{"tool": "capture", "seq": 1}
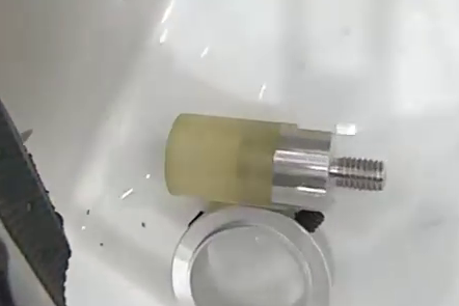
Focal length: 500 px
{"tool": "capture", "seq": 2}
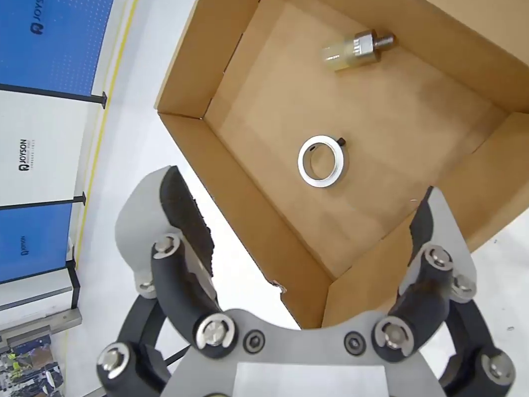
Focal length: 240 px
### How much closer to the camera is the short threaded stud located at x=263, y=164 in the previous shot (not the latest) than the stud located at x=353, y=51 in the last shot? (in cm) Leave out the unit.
4.4

